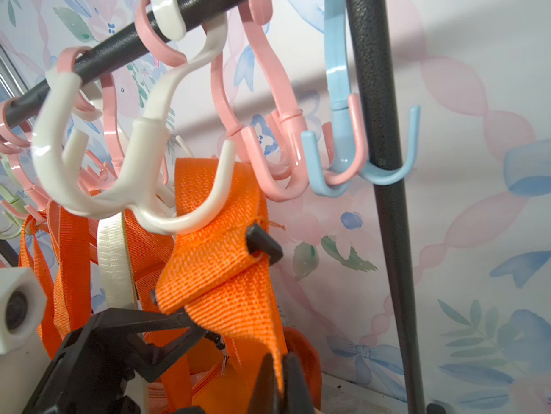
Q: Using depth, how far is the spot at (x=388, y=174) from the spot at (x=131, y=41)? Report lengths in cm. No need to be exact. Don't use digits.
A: Fourteen centimetres
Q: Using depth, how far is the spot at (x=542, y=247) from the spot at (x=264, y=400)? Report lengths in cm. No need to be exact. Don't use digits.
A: Thirty-four centimetres
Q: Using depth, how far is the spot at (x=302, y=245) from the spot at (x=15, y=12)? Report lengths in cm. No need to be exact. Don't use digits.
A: Sixty-nine centimetres
